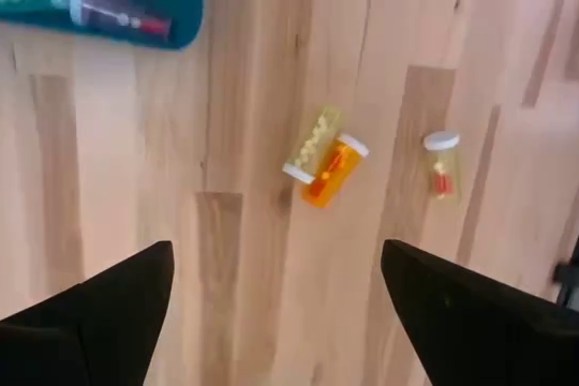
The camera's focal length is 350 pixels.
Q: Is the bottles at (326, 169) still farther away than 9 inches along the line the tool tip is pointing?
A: Nope.
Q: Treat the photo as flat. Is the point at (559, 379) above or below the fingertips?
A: Below.
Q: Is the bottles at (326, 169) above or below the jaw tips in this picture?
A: Above.
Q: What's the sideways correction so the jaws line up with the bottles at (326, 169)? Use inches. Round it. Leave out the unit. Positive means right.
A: 2
